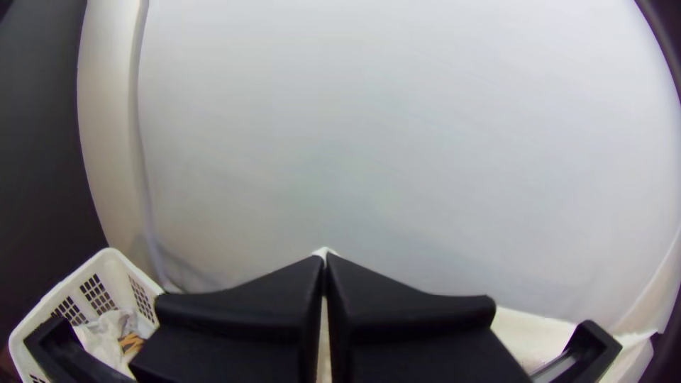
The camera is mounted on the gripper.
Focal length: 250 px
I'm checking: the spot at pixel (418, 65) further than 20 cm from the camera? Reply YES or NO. YES
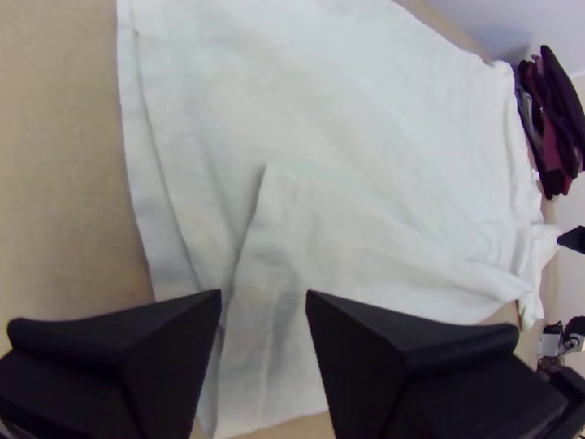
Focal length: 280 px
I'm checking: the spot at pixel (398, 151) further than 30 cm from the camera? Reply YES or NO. NO
